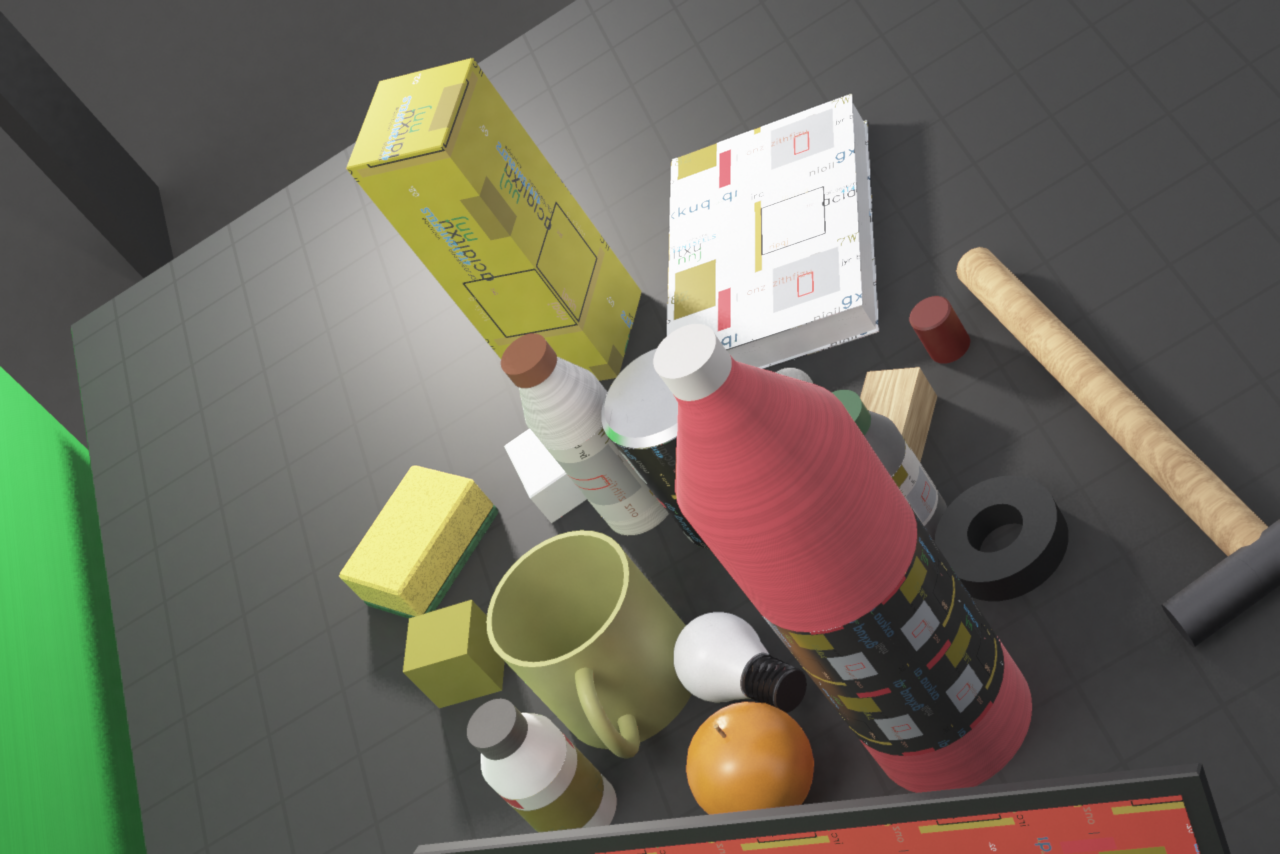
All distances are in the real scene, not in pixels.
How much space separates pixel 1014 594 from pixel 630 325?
1.267 ft

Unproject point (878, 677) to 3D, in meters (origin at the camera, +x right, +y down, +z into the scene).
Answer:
(0.113, 0.119, 1.081)

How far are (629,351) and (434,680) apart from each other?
270 mm

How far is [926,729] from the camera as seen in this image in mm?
1114

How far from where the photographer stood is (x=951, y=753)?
113.0cm

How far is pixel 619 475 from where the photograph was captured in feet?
4.405

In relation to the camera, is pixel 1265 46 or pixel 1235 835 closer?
pixel 1235 835

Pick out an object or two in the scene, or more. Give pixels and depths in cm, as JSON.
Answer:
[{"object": "bottle", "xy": [539, 769], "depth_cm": 120.3}]

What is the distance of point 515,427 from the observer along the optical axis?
149.4cm

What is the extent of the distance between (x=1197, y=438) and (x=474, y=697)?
449 mm

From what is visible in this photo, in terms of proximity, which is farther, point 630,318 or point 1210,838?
point 630,318

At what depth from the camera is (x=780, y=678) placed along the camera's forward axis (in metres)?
1.207

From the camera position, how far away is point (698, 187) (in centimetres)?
151.5

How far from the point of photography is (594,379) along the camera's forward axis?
1.322 meters

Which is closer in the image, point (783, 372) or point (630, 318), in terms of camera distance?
point (783, 372)

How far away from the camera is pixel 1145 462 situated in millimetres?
1203

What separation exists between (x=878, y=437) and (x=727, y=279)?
10.15 inches

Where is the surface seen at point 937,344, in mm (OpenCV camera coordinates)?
(174, -48, 1330)
